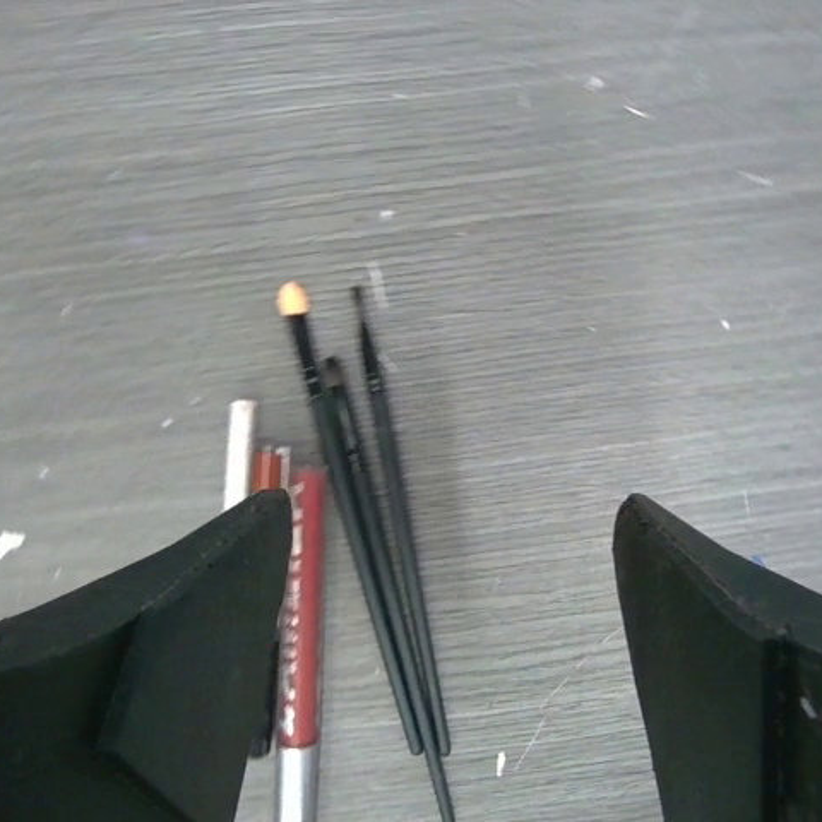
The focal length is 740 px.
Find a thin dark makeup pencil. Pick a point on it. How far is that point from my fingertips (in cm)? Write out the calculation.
Where the fingertips would meet: pixel (446, 510), depth: about 14.9 cm
Thin dark makeup pencil: pixel (387, 440), depth: about 25.2 cm
Forward = object depth - fingertip depth = 25.2 - 14.9 = 10.3 cm
Right of the fingertips: about -2.2 cm
Down from the fingertips: about -1.1 cm
Straight-line distance = sqrt(forward^2 + right^2 + down^2) = sqrt(10.3^2 + (-2.2)^2 + (-1.1)^2) = 10.6 cm
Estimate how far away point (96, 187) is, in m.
0.250
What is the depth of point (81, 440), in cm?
24.9
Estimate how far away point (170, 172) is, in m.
0.251
